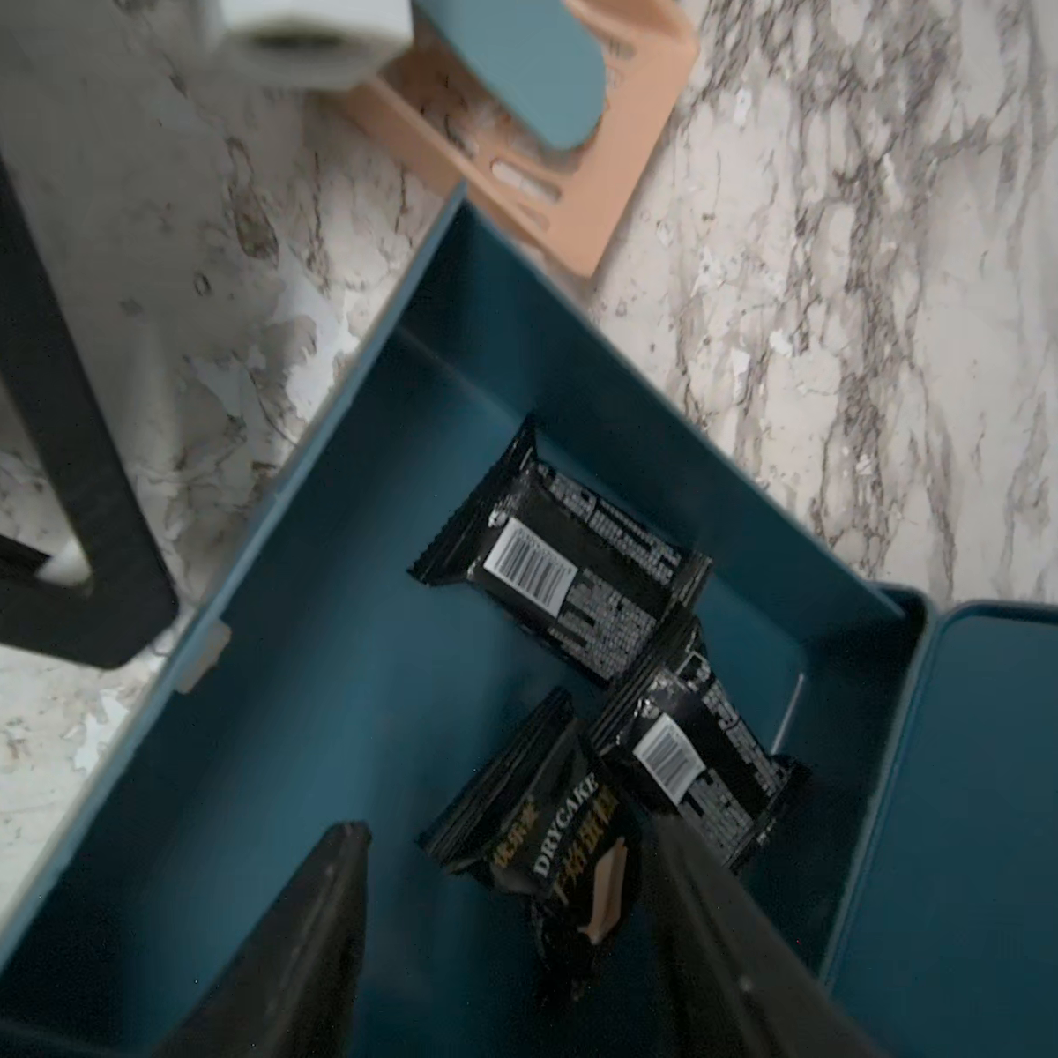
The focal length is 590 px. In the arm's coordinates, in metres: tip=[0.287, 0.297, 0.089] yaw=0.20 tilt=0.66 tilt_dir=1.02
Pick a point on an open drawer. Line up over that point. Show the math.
Open drawer: at (301, 733)
Going straight down, the gripper lands at: (367, 726)
Gap right in the image ≈ -0.017 m
Gap up in the image ≈ 0.000 m
Image right, in the arm's axes = (cos(yaw), sin(yaw)) = (cos(0.20), sin(0.20)) = (0.980, 0.199)
Image up, in the arm's axes = (-sin(yaw), cos(yaw)) = (-0.199, 0.980)
Move = gap right * image right + gap up * image up = -0.017 * (0.980, 0.199) + 0.000 * (-0.199, 0.980) = (-0.017, -0.003) m
Target = tip + move = (0.287, 0.297) + (-0.017, -0.003) = (0.270, 0.294) m
Distance to move = sqrt((-0.017)^2 + (-0.003)^2) = 0.017 m
Already lined up (within 0.02 m)? 0.017 < 0.02, so yes
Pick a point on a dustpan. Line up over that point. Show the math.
Dustpan: at (639, 108)
Going straight down, the gripper lands at: (367, 726)
Gap right in the image ≈ 0.076 m
Gap up in the image ≈ 0.167 m
Image right, in the arm's axes = (cos(yaw), sin(yaw)) = (cos(0.20), sin(0.20)) = (0.980, 0.199)
Image up, in the arm's axes = (-sin(yaw), cos(yaw)) = (-0.199, 0.980)
Move = gap right * image right + gap up * image up = 0.076 * (0.980, 0.199) + 0.167 * (-0.199, 0.980) = (0.041, 0.179) m
Target = tip + move = (0.287, 0.297) + (0.041, 0.179) = (0.328, 0.476) m
Distance to move = sqrt(0.041^2 + 0.179^2) = 0.184 m
Already lined up (within 0.02 m)? 0.184 >= 0.02, so no
